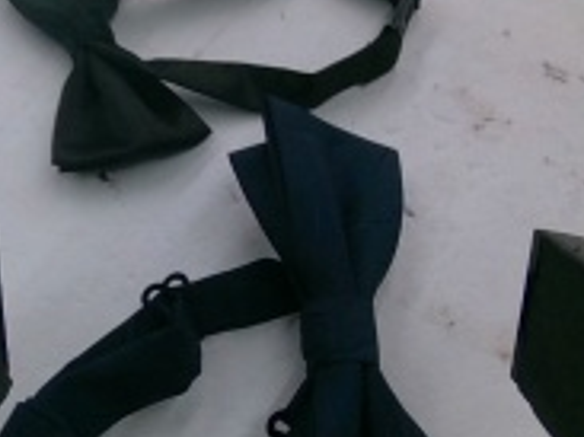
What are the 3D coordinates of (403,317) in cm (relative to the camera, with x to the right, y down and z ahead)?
(2.8, 2.6, 18.8)

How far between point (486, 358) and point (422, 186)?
5.3 cm

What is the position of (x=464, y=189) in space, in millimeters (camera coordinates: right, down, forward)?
(49, -8, 210)

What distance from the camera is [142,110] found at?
201mm

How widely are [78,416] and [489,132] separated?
0.147 metres

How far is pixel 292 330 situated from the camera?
0.183 metres

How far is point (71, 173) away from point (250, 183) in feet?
0.200

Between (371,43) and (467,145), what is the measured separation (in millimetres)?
42

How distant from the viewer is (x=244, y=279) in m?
0.173

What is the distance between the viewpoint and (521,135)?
22.2cm

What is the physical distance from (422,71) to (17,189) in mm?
133

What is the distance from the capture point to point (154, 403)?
16.3cm

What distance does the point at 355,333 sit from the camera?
16.0 cm

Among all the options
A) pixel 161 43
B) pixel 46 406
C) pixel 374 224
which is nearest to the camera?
pixel 46 406

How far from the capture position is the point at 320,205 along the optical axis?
171 mm

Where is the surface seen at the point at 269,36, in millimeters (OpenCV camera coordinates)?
(-8, -61, 235)

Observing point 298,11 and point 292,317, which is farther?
point 298,11

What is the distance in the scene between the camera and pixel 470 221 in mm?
205

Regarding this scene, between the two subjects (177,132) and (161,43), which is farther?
(161,43)

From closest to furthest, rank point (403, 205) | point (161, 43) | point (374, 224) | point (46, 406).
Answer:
1. point (46, 406)
2. point (374, 224)
3. point (403, 205)
4. point (161, 43)

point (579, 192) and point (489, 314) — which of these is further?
point (579, 192)

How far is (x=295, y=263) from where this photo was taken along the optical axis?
17.0 cm

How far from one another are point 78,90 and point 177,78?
0.099 ft
